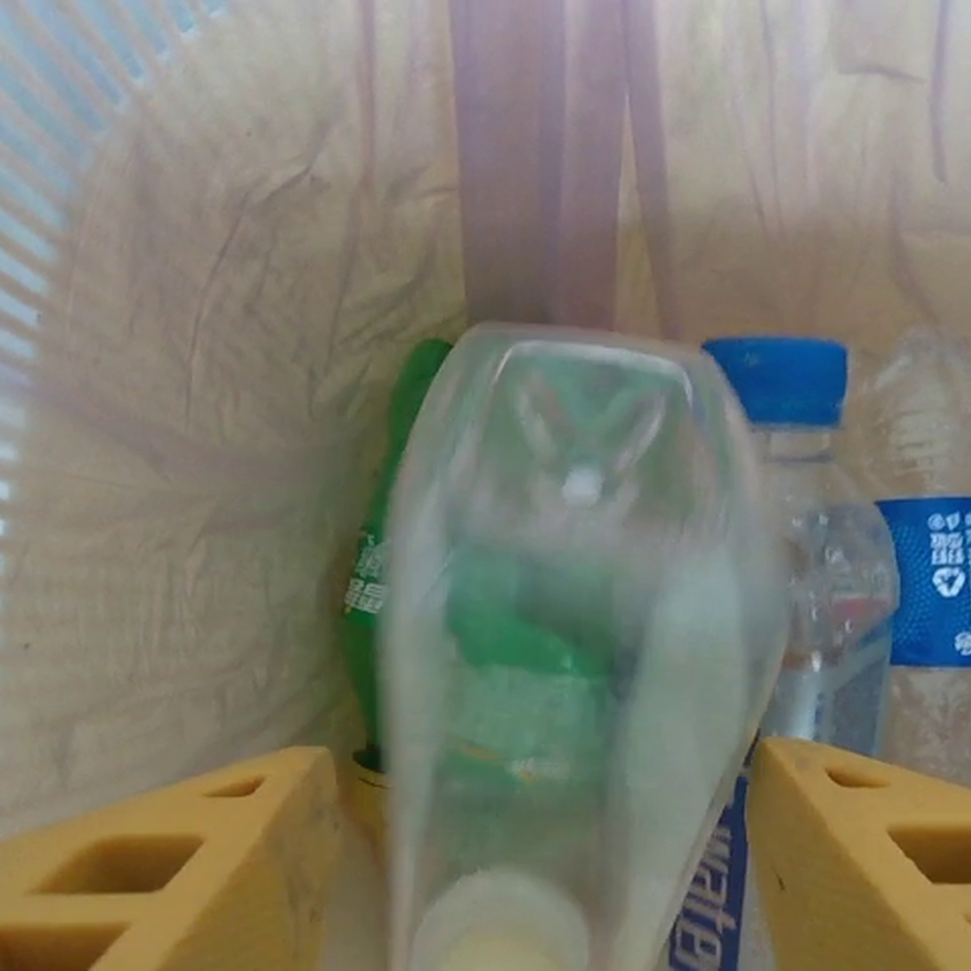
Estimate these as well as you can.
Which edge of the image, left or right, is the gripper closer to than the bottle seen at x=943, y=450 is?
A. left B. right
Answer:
A
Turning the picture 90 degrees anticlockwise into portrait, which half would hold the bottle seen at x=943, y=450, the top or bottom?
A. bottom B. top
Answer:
B
